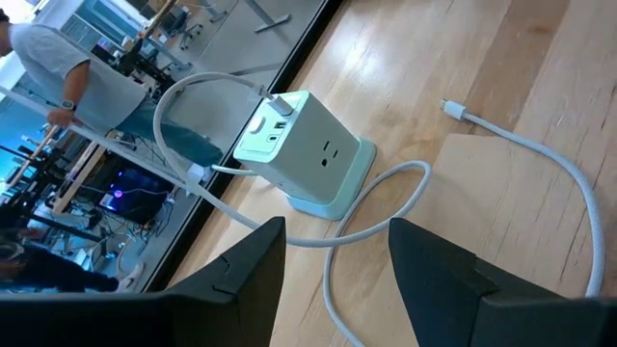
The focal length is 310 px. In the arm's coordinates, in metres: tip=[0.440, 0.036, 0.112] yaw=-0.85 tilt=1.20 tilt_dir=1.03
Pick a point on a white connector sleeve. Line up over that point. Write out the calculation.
White connector sleeve: at (453, 107)
Where the gripper would land: (455, 317)
Offset right in the picture ≈ 0.049 m
Offset up in the picture ≈ 0.139 m
Picture right, in the arm's axes = (cos(yaw), sin(yaw)) = (cos(-0.85), sin(-0.85)) = (0.660, -0.751)
Picture up, in the arm's axes = (-sin(yaw), cos(yaw)) = (0.751, 0.660)
Move = offset right × picture right + offset up × picture up = 0.049 × (0.660, -0.751) + 0.139 × (0.751, 0.660) = (0.137, 0.055) m
Target = tip + move = (0.440, 0.036) + (0.137, 0.055) = (0.577, 0.091) m
Distance to move = √(0.137² + 0.055²) = 0.148 m
Lined up to begin with (within 0.02 m)? 0.148 ≥ 0.02, so no
